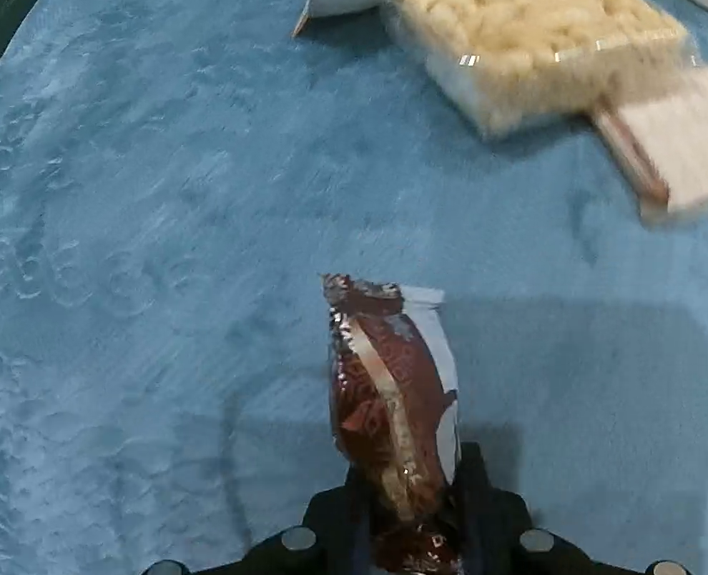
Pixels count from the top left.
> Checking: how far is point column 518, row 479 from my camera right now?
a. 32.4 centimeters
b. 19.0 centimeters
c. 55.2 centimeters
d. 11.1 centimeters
d
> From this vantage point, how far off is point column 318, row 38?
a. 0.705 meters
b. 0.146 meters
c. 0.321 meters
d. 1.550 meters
b
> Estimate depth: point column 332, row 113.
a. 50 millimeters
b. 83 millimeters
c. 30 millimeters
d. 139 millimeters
d
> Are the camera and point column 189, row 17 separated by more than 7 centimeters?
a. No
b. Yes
b
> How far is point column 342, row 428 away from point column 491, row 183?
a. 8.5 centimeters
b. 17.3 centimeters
a
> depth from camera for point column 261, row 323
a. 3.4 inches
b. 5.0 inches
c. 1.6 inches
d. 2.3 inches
b
